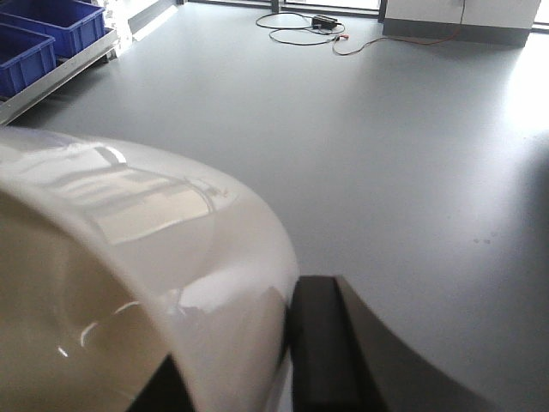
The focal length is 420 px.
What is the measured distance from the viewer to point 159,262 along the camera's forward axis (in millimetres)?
88

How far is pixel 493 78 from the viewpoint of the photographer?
2.283 meters

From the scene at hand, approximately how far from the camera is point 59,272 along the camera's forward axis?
0.161 meters

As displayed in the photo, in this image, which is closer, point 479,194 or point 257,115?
point 479,194

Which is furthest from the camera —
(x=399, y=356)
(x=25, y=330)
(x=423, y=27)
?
(x=423, y=27)

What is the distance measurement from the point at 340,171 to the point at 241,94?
31.14 inches

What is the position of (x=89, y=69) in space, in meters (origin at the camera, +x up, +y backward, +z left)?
(0.720, -2.504, 1.076)

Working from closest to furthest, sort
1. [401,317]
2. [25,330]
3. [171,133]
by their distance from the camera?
1. [25,330]
2. [401,317]
3. [171,133]

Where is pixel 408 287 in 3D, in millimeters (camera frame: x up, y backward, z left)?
(-292, -1305, -414)

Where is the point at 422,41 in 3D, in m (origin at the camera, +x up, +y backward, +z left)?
(0.933, -2.651, -0.923)

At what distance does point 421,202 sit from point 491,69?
1.232 metres

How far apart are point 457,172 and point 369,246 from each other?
0.563 meters

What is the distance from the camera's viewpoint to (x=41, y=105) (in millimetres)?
2201

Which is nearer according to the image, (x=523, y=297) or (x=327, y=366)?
(x=327, y=366)

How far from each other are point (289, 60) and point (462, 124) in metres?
1.068

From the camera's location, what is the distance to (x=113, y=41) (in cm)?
239.0

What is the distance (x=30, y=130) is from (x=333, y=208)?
148.9 cm

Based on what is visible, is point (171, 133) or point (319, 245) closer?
point (319, 245)

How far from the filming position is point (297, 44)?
2687mm

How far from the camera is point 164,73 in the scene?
2.444m

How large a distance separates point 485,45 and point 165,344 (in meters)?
2.913

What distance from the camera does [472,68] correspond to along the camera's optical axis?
2380mm

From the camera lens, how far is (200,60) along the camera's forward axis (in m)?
2.555
